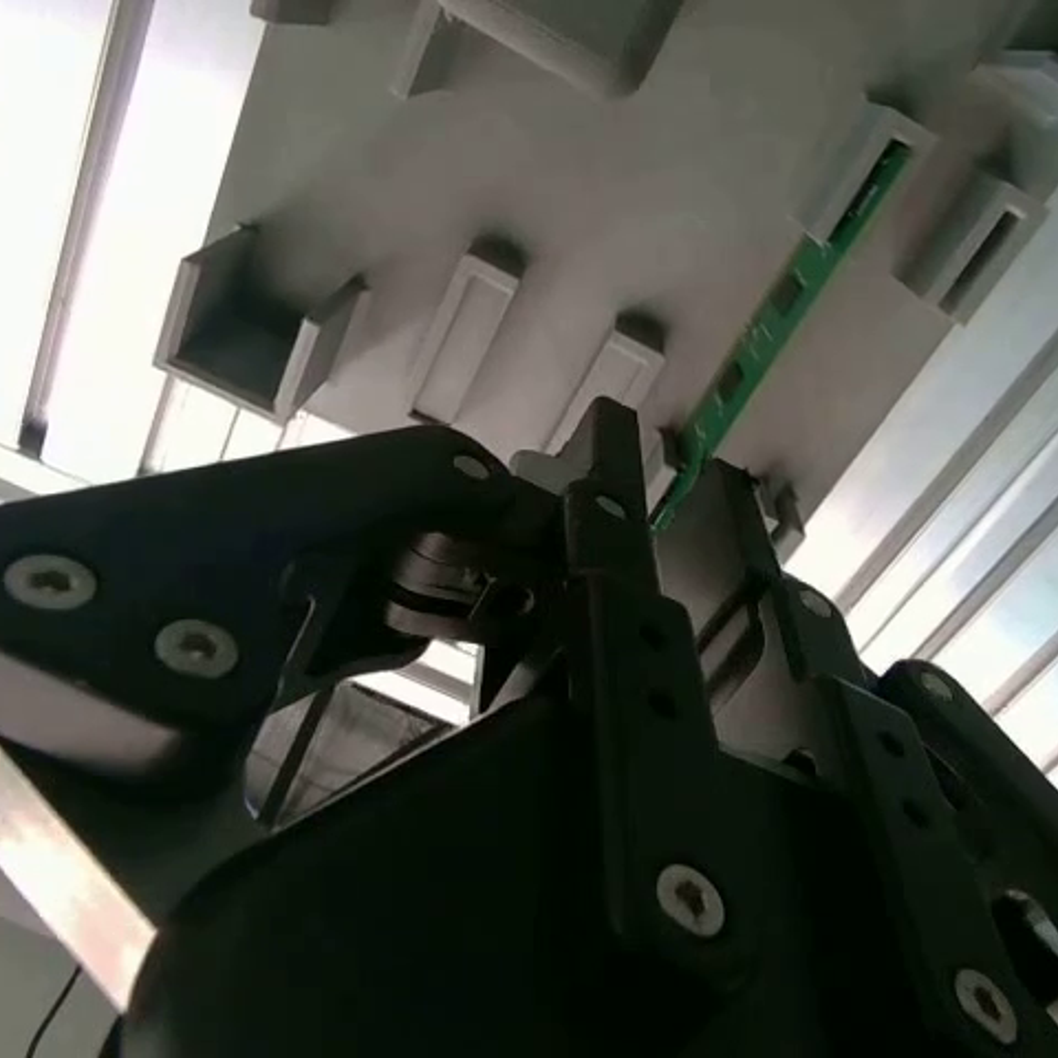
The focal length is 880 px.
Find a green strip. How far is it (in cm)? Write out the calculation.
Location: (816, 263)
Edges: (681, 462), (895, 141)
Span in the image = sqrt((895 - 681)^2 + (462 - 141)^2) = 386 px
True span ≈ 10.4 cm
Depth = focal length * true span / span in the image = 880 * 10.4 / 386 = 23.7 cm
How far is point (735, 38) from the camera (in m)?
0.224
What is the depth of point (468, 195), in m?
0.244
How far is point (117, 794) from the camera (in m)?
0.068
